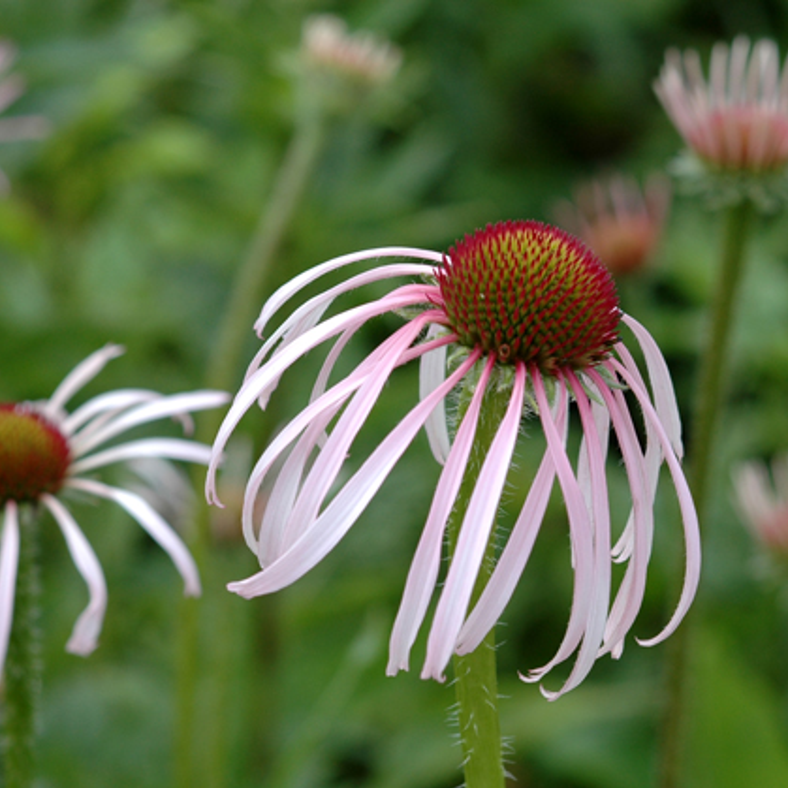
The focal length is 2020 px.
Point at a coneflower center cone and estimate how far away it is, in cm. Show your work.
Pixel: (529, 298)
Opposite edges: (442, 262), (617, 333)
Size in the image = √((617 − 442)² + (333 − 262)²) = 189 px
Real size ≈ 3.0 cm
Distance = focal length × real size ÷ size in the image = 2020 × 3.0 ÷ 189 = 32.1 cm
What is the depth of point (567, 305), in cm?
32.3
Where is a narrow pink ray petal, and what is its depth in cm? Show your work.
Pixel: (600, 540)
Opposite edges: (578, 378), (578, 683)
Size in the image = 683 − 378 = 305 px
Real size ≈ 4.4 cm
Distance = focal length × real size ÷ size in the image = 2020 × 4.4 ÷ 305 = 29.1 cm
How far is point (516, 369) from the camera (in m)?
0.31
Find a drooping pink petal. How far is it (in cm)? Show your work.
Pixel: (476, 531)
Opposite edges: (431, 674), (521, 365)
Size in the image = √((521 − 431)² + (674 − 365)²) = 322 px
Real size ≈ 4.6 cm
Distance = focal length × real size ÷ size in the image = 2020 × 4.6 ÷ 322 = 28.9 cm
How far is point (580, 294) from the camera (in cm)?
32.6
